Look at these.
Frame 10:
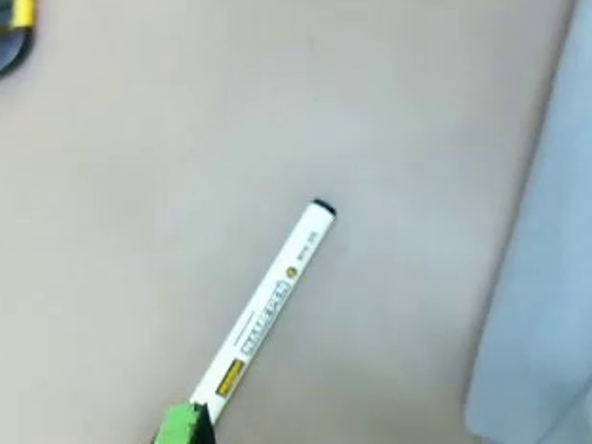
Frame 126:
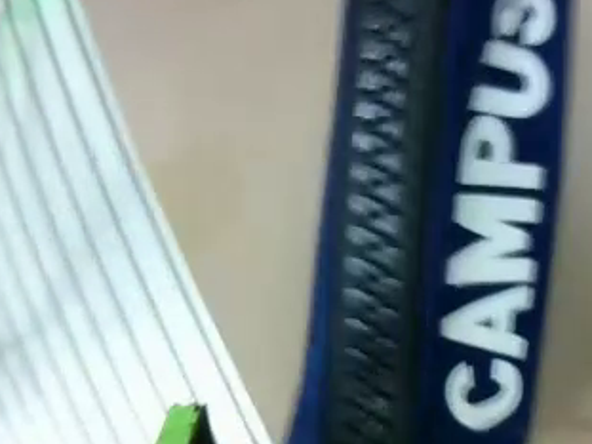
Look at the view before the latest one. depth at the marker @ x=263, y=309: 9.6 in
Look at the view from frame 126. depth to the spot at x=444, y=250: 7.1 in
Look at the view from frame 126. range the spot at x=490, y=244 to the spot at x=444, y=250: 1.7 in
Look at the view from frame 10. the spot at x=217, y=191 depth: 9.9 in
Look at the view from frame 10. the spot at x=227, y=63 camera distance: 10.1 in
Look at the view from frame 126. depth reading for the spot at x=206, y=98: 11.6 in
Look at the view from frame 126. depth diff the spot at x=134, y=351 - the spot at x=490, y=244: 11.3 in
